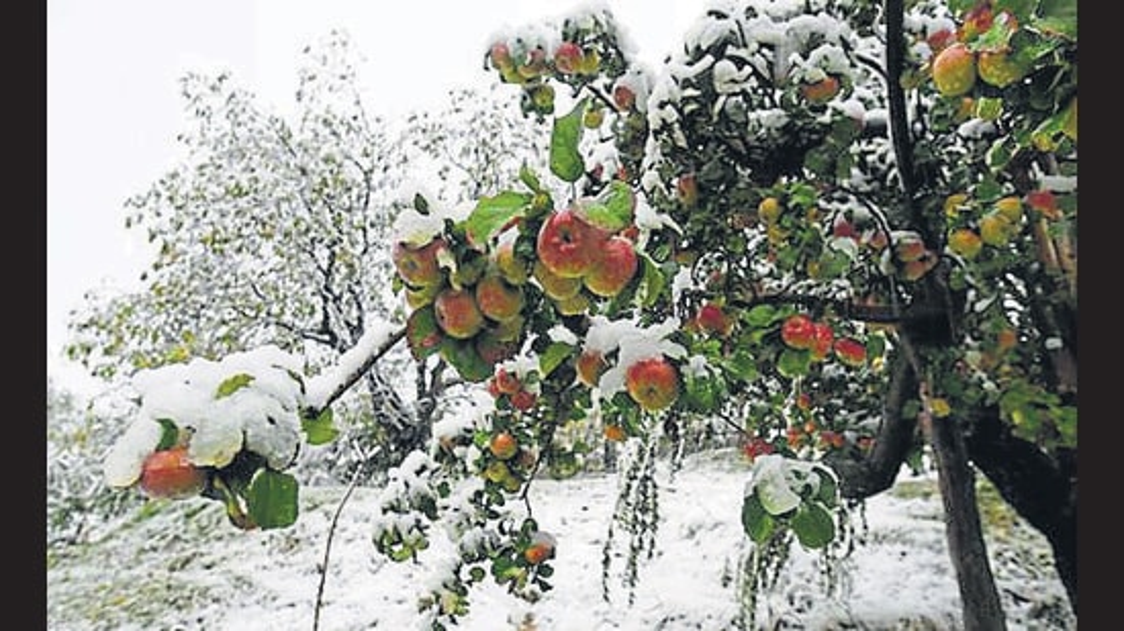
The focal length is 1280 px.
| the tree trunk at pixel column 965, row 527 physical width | 12 cm. |
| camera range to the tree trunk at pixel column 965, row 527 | 448 cm. |
